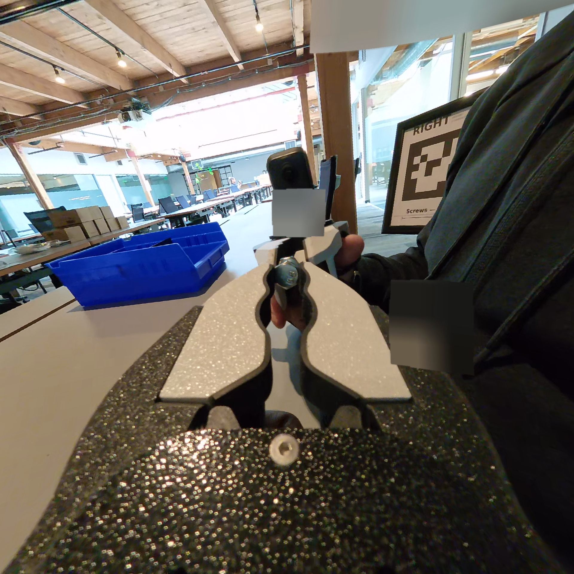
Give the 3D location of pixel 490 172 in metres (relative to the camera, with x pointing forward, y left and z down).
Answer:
(0.195, -0.164, -0.092)

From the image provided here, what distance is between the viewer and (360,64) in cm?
492.6

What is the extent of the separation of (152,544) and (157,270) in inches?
18.79

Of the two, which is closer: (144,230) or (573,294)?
(573,294)

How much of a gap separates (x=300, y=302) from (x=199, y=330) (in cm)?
16.0

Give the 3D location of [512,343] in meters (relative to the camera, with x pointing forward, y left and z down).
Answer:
(0.130, -0.121, 0.030)

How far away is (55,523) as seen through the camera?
0.141ft

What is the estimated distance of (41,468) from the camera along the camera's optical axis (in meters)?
0.191

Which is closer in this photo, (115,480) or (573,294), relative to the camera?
(115,480)

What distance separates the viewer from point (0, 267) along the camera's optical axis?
4.733ft

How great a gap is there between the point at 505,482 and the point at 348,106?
5.997 feet

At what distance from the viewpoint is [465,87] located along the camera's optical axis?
225.4 centimetres

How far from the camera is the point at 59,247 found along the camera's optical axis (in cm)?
196.8

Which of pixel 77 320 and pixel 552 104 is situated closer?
pixel 552 104

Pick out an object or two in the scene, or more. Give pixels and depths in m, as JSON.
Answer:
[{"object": "dark jacket", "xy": [513, 217], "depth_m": 0.143}]

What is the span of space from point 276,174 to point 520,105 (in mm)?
219

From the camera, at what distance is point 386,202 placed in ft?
2.404

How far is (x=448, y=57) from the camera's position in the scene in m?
2.390
